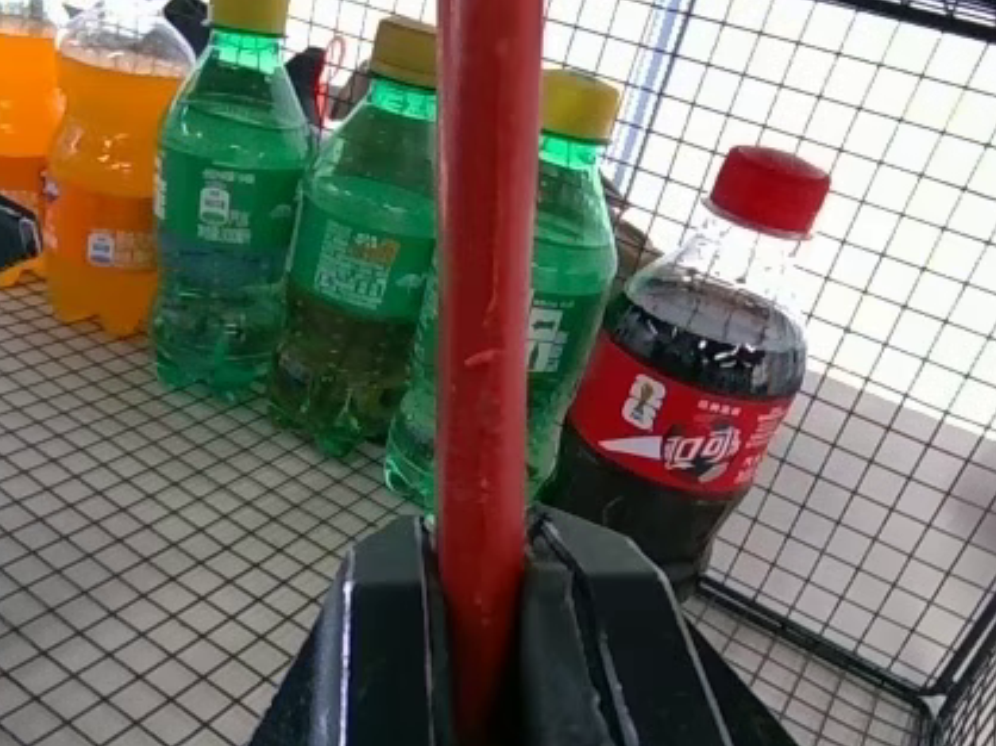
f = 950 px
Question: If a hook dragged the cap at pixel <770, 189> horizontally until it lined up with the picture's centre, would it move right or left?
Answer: left

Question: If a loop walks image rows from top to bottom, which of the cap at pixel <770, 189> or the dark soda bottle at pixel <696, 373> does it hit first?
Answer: the cap

